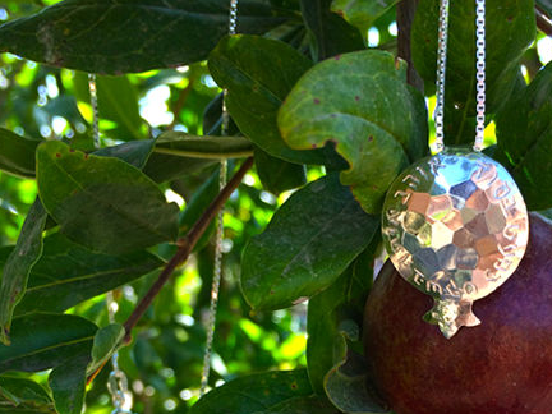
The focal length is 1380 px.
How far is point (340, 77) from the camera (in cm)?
18.7
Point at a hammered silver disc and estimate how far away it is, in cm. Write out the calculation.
Pixel: (455, 231)
Edge pixels: (454, 334), (455, 148)
Apparent size = √((455 - 454)² + (334 - 148)²) = 186 px
True size ≈ 2.6 cm
Distance from the camera = focal length × true size / apparent size = 1380 × 2.6 / 186 = 19.3 cm
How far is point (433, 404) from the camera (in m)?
0.21
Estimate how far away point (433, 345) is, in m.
0.20
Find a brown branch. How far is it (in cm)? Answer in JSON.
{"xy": [169, 268], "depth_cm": 27.1}
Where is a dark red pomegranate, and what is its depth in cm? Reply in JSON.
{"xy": [498, 401], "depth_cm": 20.5}
